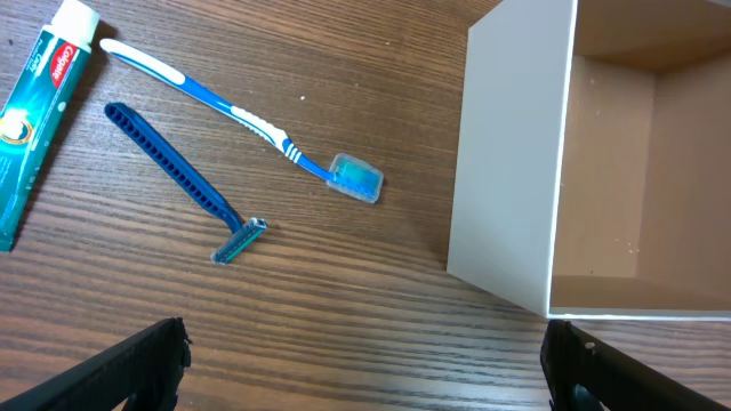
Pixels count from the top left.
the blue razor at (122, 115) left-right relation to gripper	Left.
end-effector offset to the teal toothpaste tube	Left by 17.8 cm, up by 3.1 cm, forward by 12.6 cm.
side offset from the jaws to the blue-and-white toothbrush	Left by 0.7 cm.
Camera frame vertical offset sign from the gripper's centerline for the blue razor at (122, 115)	Up.
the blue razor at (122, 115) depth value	21.5 cm.
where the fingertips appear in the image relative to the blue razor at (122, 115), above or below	Below.
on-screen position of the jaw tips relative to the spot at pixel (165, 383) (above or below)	Above.
